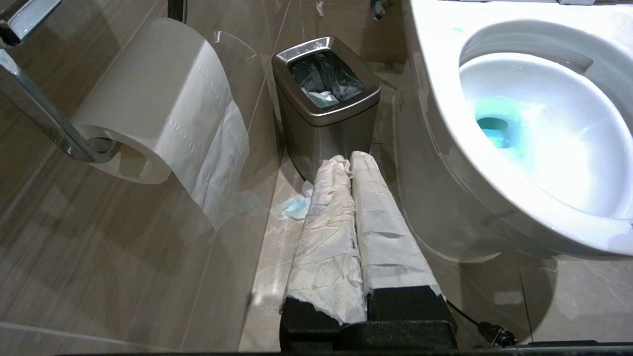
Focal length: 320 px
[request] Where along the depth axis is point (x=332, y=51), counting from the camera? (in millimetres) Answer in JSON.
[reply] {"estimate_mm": 745}
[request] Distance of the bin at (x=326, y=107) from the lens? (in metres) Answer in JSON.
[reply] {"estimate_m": 0.635}
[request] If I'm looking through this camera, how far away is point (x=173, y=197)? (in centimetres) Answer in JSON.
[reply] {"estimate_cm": 38.4}
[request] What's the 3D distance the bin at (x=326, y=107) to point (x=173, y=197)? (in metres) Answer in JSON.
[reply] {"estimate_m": 0.355}
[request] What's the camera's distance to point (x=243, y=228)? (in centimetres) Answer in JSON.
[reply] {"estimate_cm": 66.2}
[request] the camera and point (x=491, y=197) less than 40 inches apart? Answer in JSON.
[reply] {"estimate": true}
